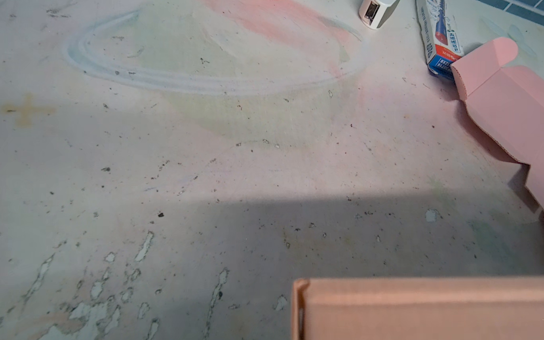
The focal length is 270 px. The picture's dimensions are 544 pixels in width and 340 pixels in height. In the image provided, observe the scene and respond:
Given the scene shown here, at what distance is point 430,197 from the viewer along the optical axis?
22.2cm

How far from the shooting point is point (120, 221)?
159 mm

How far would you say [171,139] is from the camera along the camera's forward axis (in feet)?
0.639

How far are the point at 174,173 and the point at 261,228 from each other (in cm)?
6.6

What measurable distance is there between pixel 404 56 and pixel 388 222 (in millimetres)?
225

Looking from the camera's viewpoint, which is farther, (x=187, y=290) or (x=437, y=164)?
(x=437, y=164)

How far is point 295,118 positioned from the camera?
232mm

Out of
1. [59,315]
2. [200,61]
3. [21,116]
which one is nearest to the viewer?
[59,315]

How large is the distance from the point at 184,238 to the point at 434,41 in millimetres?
357

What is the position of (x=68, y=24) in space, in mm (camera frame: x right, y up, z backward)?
(-145, 96, -226)

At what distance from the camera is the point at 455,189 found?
23.4 centimetres

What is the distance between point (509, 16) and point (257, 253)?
663mm

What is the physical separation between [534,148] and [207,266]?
15.11 inches

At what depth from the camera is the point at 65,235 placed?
0.493 ft

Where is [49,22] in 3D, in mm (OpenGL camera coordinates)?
(-155, 95, -223)

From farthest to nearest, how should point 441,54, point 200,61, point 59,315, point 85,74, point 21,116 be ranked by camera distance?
point 441,54
point 200,61
point 85,74
point 21,116
point 59,315

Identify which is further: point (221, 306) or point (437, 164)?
point (437, 164)

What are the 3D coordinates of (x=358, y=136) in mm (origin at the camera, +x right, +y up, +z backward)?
(78, 27, -239)

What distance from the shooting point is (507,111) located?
316 mm

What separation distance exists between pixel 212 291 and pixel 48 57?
0.185 metres

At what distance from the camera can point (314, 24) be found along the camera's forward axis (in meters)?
0.310

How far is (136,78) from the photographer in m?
0.215
